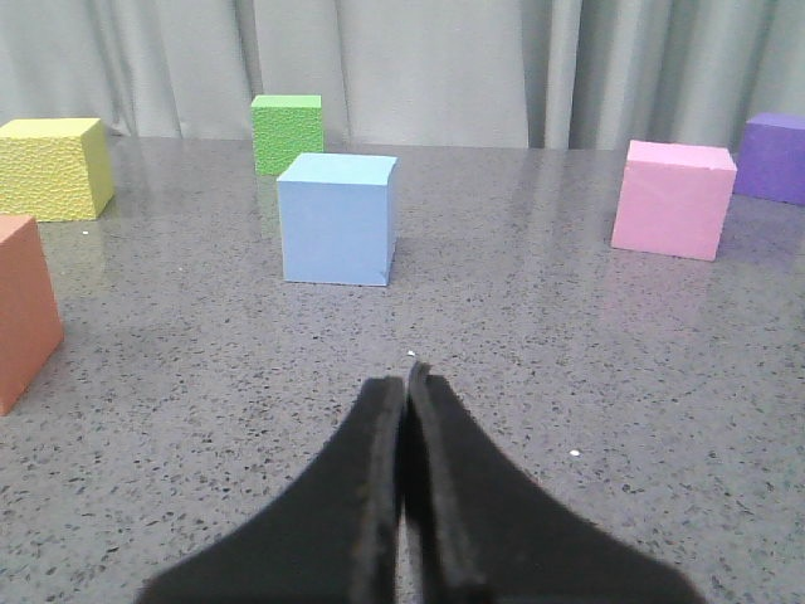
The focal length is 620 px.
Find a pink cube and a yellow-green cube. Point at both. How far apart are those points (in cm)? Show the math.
Pink cube: pixel (677, 185), depth: about 38.2 cm
Yellow-green cube: pixel (54, 160), depth: about 42.2 cm
Offset in the image plane: about 40.6 cm
Depth offset = 42.2 - 38.2 = 4.0 cm
Straight-line distance = sqrt(offset in the image plane^2 + depth offset^2) = sqrt(40.6^2 + 4.0^2) = 40.8 cm
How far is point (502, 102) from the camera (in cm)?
65.6
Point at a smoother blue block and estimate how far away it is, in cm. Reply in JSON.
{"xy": [336, 198], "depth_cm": 33.2}
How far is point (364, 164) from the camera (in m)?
0.362
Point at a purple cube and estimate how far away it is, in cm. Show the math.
Pixel: (772, 145)
Edges: (769, 197), (779, 114)
Size in the image = sqrt((779 - 769)^2 + (197 - 114)^2) = 84 px
True size: about 7.2 cm
Distance = focal length * true size / size in the image = 620 * 7.2 / 84 = 53.1 cm
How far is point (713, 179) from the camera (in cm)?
37.4
